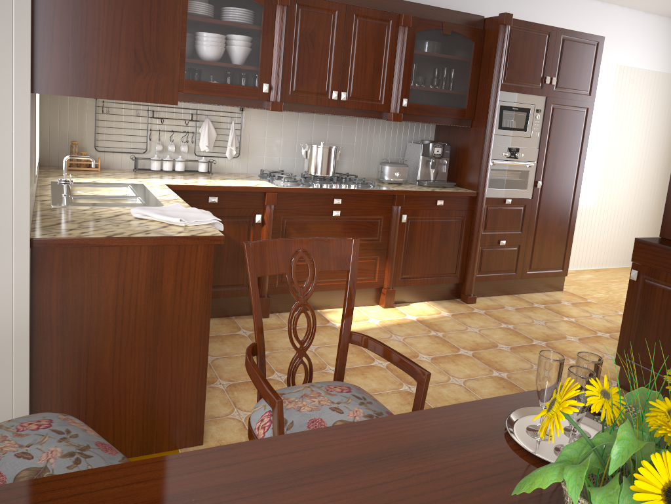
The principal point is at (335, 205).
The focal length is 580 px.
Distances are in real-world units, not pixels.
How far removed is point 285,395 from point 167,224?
985 mm

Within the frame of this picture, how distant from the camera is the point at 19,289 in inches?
68.9

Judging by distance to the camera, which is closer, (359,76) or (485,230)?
(359,76)

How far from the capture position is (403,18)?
147 inches

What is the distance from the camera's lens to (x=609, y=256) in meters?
5.78

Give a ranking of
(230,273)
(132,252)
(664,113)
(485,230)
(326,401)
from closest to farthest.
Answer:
(326,401)
(132,252)
(230,273)
(485,230)
(664,113)

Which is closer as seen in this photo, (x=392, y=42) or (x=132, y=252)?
(x=132, y=252)

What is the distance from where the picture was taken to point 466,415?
41.8 inches

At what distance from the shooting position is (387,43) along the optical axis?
376cm

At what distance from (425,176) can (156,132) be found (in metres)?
1.88

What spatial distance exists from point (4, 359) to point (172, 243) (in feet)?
1.98

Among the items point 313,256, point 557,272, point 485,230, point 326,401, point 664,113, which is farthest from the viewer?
point 664,113

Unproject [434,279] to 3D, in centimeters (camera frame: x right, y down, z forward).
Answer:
(71, 52, 413)

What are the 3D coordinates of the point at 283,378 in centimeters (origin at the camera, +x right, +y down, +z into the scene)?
(-25, 83, 278)

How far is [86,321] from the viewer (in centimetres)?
192

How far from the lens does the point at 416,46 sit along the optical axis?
3.85 meters

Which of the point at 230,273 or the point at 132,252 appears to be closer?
the point at 132,252

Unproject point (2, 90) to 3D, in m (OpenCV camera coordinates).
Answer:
(-0.93, -0.32, 1.61)

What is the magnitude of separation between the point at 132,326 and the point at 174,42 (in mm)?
968

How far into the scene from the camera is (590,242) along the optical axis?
18.4ft

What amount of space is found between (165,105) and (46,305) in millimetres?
2045

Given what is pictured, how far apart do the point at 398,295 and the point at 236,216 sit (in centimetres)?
133

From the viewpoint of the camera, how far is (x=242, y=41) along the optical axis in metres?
3.35
